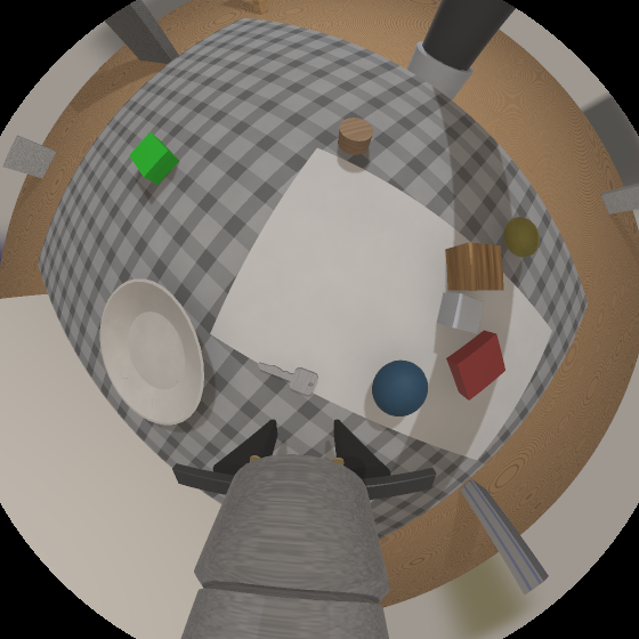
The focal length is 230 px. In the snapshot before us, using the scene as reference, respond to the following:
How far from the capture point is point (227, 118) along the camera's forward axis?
168 mm

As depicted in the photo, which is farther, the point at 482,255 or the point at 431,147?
the point at 431,147

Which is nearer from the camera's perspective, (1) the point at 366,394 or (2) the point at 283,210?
(2) the point at 283,210

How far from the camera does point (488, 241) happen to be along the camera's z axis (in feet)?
0.602

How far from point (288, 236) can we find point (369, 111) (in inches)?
6.66

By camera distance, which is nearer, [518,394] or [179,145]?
[179,145]

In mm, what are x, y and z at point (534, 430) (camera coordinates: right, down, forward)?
(1601, 828, 1020)

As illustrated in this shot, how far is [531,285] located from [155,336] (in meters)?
0.424

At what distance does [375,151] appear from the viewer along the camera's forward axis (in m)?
0.174

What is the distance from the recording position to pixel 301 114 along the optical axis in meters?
0.168

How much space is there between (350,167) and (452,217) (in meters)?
0.108

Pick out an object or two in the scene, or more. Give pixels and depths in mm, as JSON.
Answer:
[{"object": "cylinder", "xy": [355, 136], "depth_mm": 151}, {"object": "key", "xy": [296, 378], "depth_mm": 198}, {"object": "ball", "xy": [399, 388], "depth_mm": 156}, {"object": "block", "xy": [460, 312], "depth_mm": 164}, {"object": "plate", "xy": [152, 352], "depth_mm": 197}]

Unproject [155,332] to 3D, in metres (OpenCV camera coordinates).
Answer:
(-0.168, 0.013, 0.194)

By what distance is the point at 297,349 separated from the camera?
0.198 meters

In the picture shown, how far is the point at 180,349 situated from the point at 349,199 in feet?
0.696

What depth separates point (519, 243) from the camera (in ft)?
0.502

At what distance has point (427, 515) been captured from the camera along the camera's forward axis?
110.1 centimetres

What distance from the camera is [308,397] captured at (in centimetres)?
20.4
